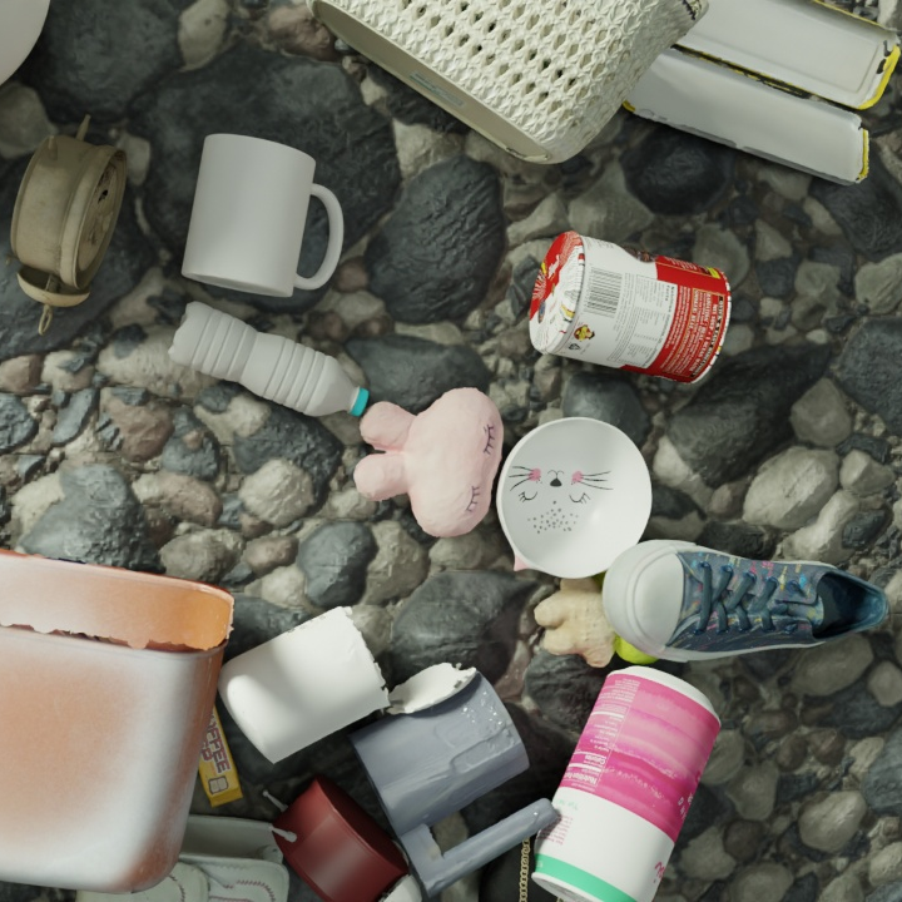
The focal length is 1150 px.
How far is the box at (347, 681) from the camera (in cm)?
80.0
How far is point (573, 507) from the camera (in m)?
0.812
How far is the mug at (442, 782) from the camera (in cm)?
80.3
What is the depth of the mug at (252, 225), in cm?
77.2
